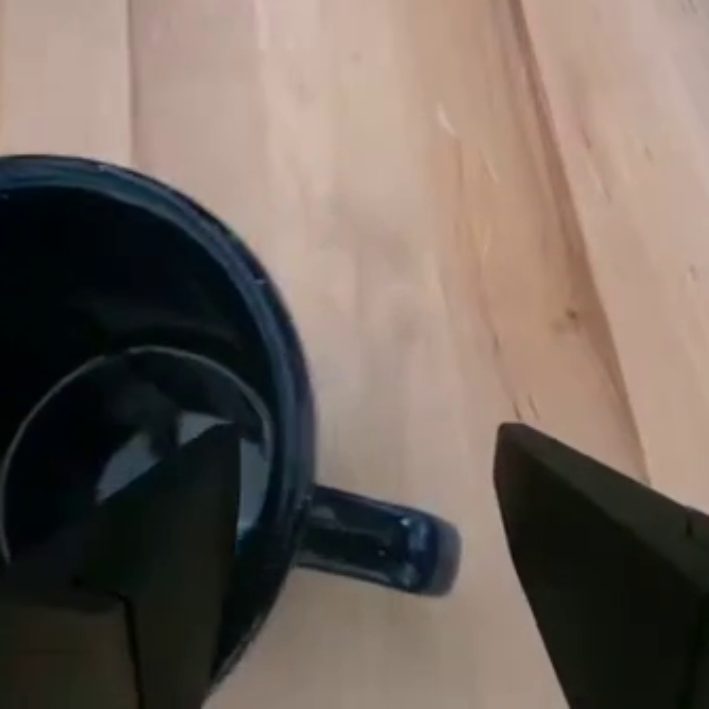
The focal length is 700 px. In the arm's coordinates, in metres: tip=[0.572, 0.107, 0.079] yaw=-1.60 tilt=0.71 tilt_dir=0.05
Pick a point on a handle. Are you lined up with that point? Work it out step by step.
Handle: pixel (371, 540)
Where the gripper would land if lowered vertically: (375, 504)
Offset right in the picture ≈ -0.002 m
Offset up in the picture ≈ -0.012 m
Picture right, in the arm's axes = (cos(yaw), sin(yaw)) = (cos(-1.60), sin(-1.60)) = (-0.029, -1.000)
Picture up, in the arm's axes = (-sin(yaw), cos(yaw)) = (1.000, -0.029)
Move = offset right * picture right + offset up * picture up = -0.002 * (-0.029, -1.000) + (-0.012) * (1.000, -0.029) = (-0.012, 0.002) m
Goal = tip + move = (0.572, 0.107) + (-0.012, 0.002) = (0.560, 0.109) m
Distance to move = sqrt((-0.012)^2 + 0.002^2) = 0.012 m
Lined up (within 0.02 m)? 0.012 < 0.02, so yes
